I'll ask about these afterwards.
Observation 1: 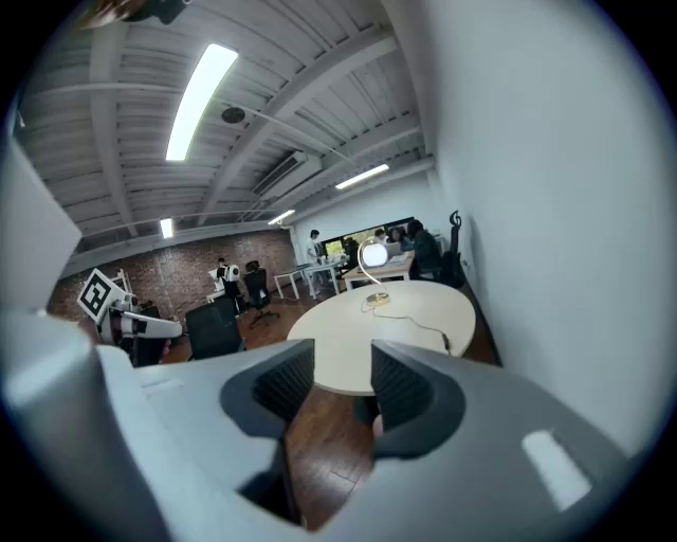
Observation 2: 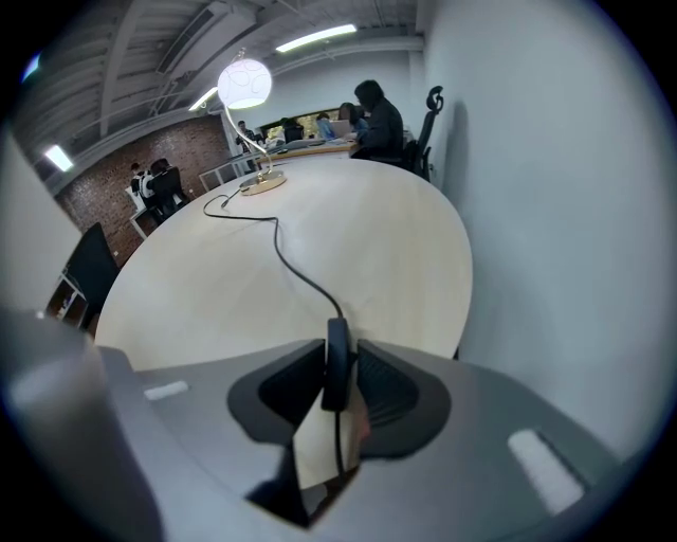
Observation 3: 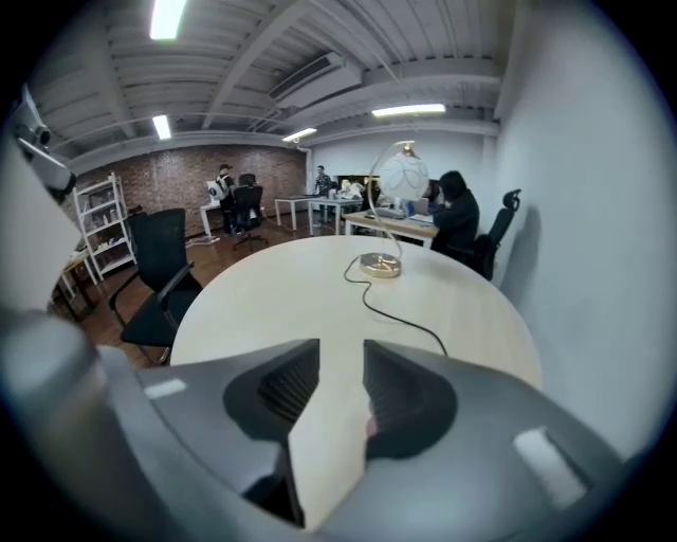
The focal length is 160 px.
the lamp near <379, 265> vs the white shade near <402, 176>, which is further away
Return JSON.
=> {"value": "lamp"}
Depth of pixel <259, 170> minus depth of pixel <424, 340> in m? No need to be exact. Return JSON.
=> {"value_m": 3.9}
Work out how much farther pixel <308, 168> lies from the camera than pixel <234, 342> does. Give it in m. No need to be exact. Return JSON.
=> {"value_m": 4.9}
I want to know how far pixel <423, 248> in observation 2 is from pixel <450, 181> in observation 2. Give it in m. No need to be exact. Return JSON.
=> {"value_m": 1.3}
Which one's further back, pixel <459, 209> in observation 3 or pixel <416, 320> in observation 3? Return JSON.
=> {"value": "pixel <459, 209> in observation 3"}
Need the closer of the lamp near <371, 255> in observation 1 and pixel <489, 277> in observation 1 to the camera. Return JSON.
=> {"value": "lamp near <371, 255> in observation 1"}
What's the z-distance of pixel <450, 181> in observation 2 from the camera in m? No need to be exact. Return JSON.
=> {"value_m": 1.0}
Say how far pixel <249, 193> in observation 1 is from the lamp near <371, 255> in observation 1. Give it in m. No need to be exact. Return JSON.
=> {"value_m": 4.0}
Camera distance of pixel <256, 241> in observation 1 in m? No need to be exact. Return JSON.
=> {"value_m": 5.3}
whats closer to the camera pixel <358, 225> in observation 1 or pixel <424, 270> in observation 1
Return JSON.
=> {"value": "pixel <424, 270> in observation 1"}
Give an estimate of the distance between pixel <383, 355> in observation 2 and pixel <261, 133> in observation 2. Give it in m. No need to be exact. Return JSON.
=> {"value_m": 5.6}
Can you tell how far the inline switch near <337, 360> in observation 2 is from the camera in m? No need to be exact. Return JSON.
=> {"value_m": 0.1}
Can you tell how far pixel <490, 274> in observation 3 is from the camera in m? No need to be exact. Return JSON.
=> {"value_m": 1.1}
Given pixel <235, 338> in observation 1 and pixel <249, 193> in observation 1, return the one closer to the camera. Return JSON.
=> {"value": "pixel <235, 338> in observation 1"}
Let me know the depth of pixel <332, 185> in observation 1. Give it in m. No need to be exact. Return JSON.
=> {"value_m": 4.4}
